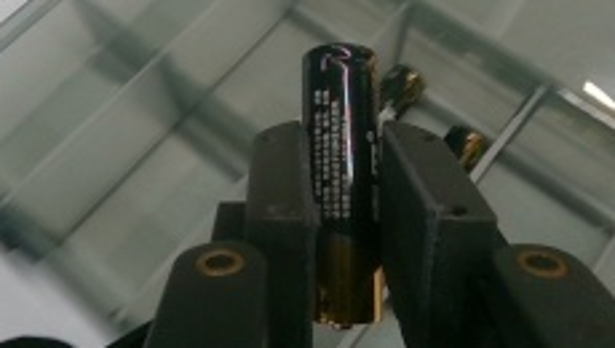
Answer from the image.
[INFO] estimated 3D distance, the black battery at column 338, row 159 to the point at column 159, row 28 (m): 0.15
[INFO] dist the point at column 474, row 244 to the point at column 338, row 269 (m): 0.03
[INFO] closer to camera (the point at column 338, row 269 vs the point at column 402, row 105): point at column 338, row 269
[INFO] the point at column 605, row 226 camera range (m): 0.20
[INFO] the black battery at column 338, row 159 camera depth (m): 0.10
